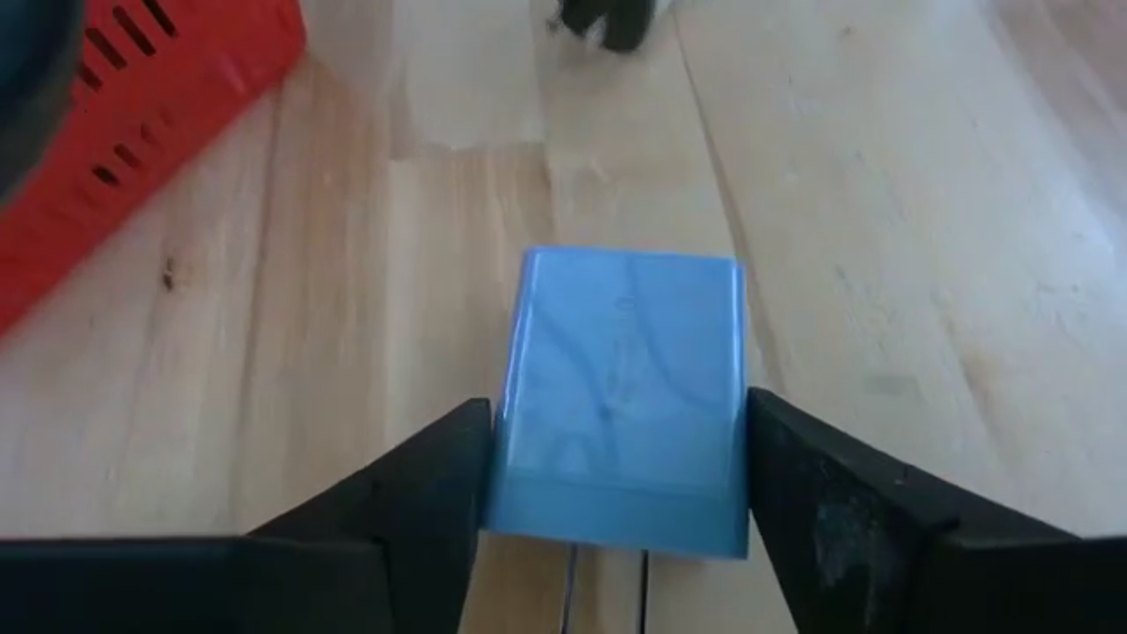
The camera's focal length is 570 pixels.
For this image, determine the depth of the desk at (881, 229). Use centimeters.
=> 14.1 centimeters, roughly.
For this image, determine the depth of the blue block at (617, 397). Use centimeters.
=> 10.0 centimeters, roughly.
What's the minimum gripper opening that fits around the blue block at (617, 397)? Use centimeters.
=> Approximately 4.3 centimeters.
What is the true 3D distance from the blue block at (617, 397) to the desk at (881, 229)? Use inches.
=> Somewhere around 3.5 inches.
